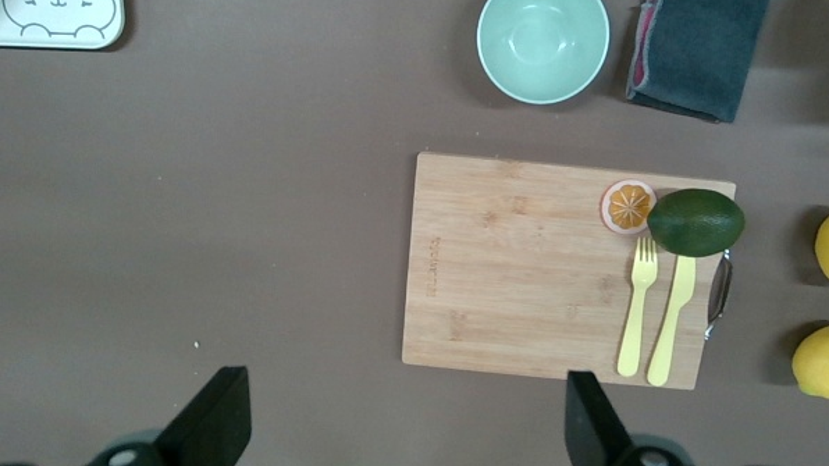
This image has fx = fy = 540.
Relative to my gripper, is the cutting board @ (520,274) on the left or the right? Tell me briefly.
That's right.

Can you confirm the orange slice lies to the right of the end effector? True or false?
true

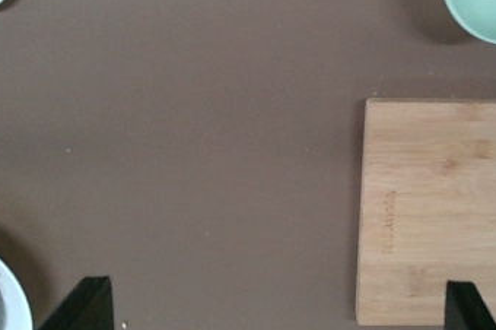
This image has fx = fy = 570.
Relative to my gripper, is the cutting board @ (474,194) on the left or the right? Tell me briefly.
That's right.

